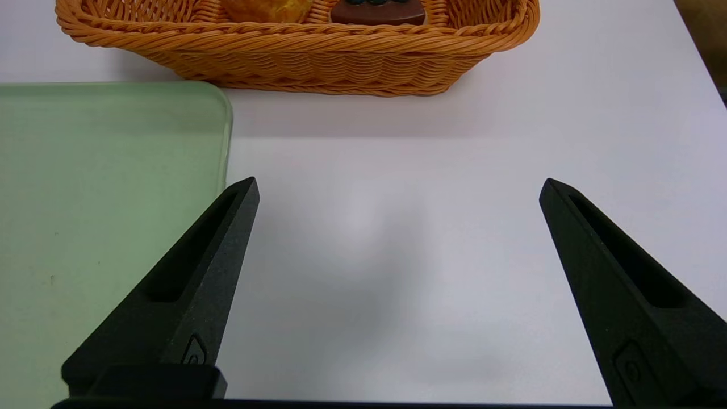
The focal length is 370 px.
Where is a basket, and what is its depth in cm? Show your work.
Pixel: (314, 55)
Endpoints: (118, 48), (512, 48)
Span in pixels = 512 - 118 = 394 px
True span ~ 23.2 cm
Distance from the camera = focal length * true span / span in pixels = 370 * 23.2 / 394 = 21.8 cm
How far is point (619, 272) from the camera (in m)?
0.085
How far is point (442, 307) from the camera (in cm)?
23.9
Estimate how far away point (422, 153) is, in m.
0.288
